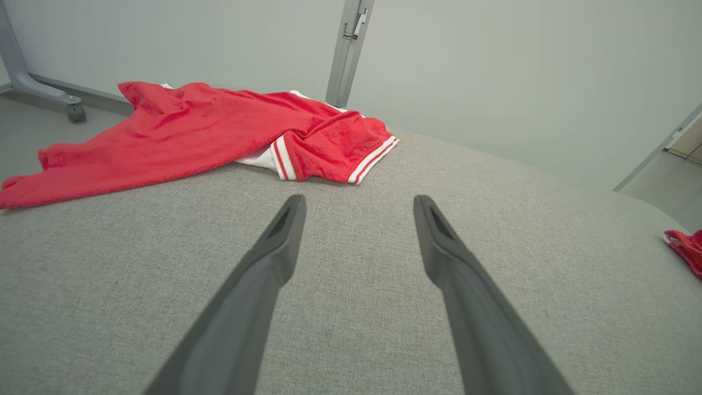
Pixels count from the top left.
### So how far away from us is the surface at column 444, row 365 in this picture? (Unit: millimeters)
203 mm

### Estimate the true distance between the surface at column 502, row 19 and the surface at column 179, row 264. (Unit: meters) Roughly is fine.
0.77 m

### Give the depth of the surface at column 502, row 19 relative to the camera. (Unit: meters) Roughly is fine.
0.59 m

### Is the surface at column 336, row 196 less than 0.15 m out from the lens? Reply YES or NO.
NO

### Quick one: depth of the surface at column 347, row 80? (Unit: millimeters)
719 mm

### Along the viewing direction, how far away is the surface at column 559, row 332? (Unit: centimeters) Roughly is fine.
24 cm

